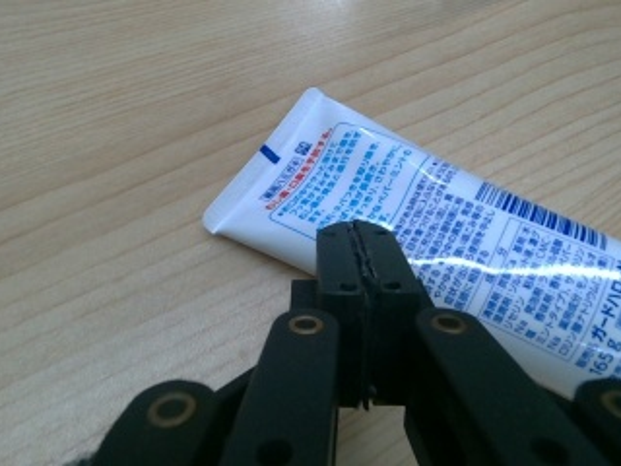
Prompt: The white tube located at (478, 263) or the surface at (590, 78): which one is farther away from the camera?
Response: surface at (590, 78)

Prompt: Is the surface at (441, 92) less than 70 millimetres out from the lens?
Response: No

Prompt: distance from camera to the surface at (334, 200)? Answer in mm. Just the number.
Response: 111

